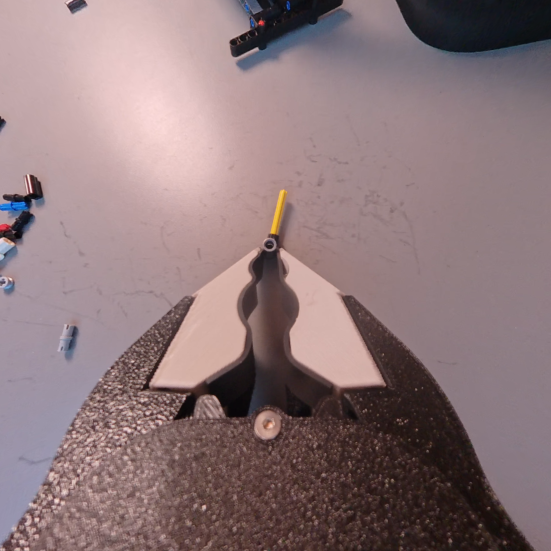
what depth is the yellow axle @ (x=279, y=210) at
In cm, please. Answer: 15.2 centimetres
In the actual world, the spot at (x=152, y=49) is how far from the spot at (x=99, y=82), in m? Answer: 0.051 metres
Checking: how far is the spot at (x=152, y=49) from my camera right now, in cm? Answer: 19.5 centimetres
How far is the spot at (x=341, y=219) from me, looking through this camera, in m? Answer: 0.159 metres
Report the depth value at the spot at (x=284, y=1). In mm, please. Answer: 177 millimetres
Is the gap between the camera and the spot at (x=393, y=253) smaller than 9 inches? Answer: yes
